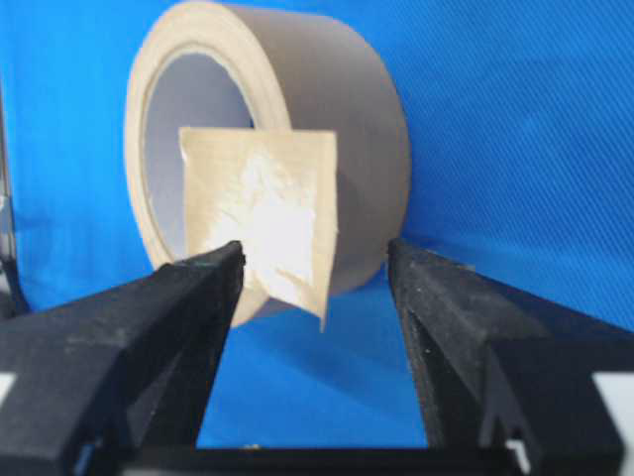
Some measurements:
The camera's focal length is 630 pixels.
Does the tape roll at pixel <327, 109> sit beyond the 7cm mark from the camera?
Yes.
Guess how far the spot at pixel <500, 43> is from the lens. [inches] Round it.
7in.
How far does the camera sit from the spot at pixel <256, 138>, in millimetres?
171mm.
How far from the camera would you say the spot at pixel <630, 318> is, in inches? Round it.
6in.
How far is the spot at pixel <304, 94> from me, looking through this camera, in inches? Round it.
7in.
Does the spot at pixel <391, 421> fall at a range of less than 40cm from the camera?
Yes.
